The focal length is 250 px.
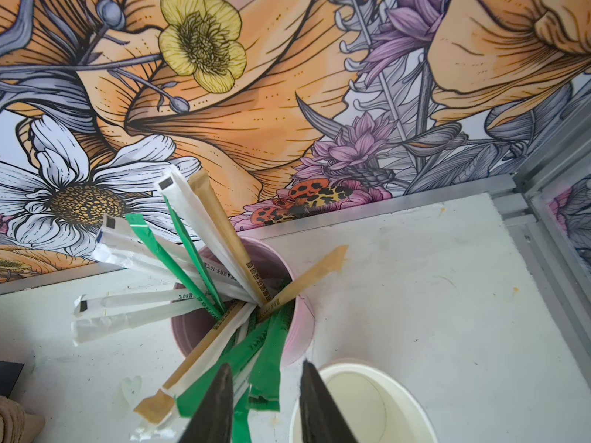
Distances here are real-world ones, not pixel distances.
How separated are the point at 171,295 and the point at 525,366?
0.352m

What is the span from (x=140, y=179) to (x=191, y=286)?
0.156 meters

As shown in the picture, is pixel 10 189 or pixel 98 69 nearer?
pixel 98 69

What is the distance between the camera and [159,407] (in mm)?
108

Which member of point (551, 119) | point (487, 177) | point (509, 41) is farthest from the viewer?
point (487, 177)

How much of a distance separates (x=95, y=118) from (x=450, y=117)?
329mm

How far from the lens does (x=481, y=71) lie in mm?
233

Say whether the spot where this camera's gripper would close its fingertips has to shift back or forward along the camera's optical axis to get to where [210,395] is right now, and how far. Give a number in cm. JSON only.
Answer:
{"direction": "back", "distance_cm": 2.0}

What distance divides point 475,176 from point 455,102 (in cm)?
16.7

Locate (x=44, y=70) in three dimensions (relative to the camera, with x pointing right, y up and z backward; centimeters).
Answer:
(-17.7, 10.0, -15.9)

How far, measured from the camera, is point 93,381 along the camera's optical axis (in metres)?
0.320

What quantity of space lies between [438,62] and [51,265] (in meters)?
0.628

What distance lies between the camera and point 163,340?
1.088ft

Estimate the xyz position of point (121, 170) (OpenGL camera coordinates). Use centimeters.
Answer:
(-18.8, 5.1, -24.8)

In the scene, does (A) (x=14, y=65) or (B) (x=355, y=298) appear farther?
(B) (x=355, y=298)

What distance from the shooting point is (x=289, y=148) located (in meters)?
0.267

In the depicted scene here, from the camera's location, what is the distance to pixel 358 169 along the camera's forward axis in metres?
0.319

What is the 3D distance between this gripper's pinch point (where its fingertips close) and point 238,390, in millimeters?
49

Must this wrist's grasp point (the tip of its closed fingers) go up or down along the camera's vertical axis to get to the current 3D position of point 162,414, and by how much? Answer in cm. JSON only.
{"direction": "down", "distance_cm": 3.0}

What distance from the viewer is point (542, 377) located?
0.887 feet

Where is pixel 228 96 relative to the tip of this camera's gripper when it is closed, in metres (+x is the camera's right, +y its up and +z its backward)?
(-0.044, 0.151, -0.112)

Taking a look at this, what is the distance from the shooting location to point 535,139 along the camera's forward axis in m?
0.329

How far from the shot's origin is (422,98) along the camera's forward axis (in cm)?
24.5

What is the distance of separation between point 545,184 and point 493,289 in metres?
0.151

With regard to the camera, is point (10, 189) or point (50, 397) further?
point (50, 397)

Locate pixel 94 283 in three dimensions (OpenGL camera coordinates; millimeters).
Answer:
(-350, -101, -387)

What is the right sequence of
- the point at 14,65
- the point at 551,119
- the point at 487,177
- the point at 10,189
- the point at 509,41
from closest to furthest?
the point at 14,65 → the point at 509,41 → the point at 10,189 → the point at 551,119 → the point at 487,177
